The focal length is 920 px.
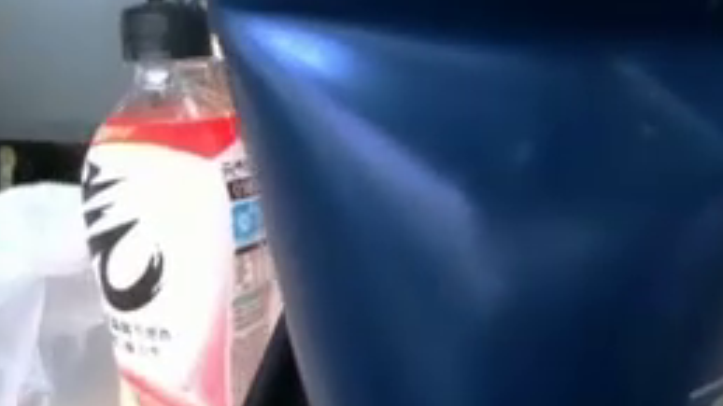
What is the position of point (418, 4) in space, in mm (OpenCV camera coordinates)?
(3, -10, 47)

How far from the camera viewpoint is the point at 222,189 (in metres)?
0.310

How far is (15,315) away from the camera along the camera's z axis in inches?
13.10

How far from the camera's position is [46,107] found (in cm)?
68.6

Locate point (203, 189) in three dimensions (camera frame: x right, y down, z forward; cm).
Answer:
(-5.2, -0.4, 30.8)

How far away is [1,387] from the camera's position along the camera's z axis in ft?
1.113

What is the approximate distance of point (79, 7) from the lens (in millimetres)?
662

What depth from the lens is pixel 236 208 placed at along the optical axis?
0.314 m

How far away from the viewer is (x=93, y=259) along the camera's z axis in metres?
0.324

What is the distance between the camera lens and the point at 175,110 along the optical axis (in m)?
0.314

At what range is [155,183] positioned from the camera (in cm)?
30.6
